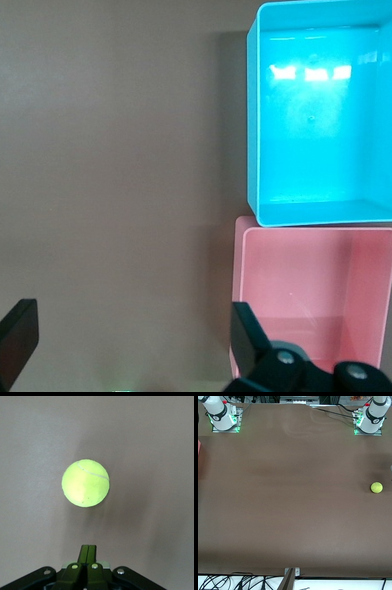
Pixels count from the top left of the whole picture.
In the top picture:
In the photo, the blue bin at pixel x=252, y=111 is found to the right of the gripper.
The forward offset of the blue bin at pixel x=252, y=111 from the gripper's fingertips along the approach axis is 37.8 cm.
